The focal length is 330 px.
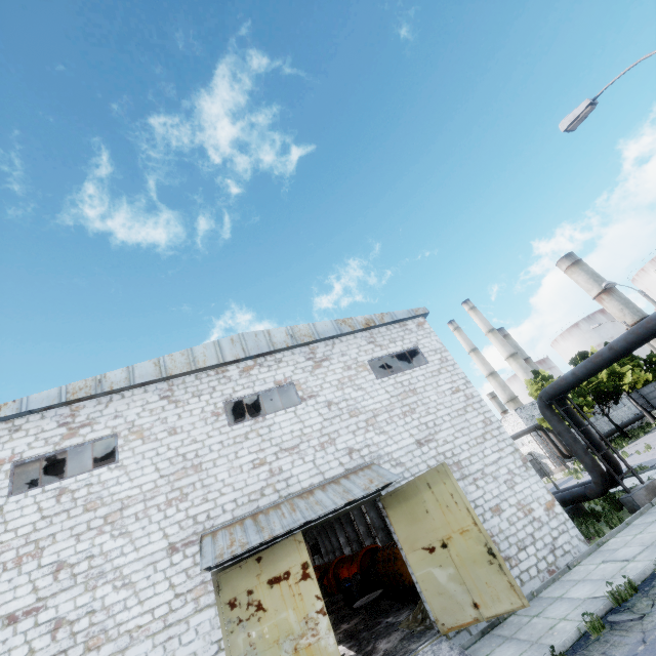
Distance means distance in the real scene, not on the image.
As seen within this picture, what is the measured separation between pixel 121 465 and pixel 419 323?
45.6 feet

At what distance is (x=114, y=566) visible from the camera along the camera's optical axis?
915cm

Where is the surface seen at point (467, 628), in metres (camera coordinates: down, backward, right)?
(8.86, -9.66, 4.12)

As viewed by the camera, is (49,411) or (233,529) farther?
(49,411)

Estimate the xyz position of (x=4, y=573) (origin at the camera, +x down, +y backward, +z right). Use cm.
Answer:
(650, -869, -857)

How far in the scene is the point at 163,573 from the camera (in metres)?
9.23

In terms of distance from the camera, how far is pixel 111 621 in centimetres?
848

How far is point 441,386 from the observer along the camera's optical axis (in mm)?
14766

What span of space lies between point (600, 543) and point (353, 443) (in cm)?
907

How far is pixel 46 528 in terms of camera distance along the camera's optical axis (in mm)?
9398

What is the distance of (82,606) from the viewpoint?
28.1ft

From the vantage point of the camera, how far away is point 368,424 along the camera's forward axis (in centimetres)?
1305

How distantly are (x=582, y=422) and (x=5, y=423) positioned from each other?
74.8 ft

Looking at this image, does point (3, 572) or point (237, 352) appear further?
point (237, 352)

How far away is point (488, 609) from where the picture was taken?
8945 mm

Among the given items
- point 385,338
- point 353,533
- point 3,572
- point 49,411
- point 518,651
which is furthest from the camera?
point 353,533

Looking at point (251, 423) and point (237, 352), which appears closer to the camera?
point (251, 423)

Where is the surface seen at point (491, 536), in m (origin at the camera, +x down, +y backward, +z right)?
(7.19, -11.30, 5.63)

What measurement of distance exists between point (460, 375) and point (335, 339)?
6088 mm

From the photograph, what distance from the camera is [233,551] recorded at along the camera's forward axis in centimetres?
858

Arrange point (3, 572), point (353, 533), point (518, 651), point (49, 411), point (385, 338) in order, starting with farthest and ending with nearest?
point (353, 533), point (385, 338), point (49, 411), point (3, 572), point (518, 651)

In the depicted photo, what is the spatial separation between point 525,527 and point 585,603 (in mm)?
3450

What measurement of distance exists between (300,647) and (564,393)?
14.7 m
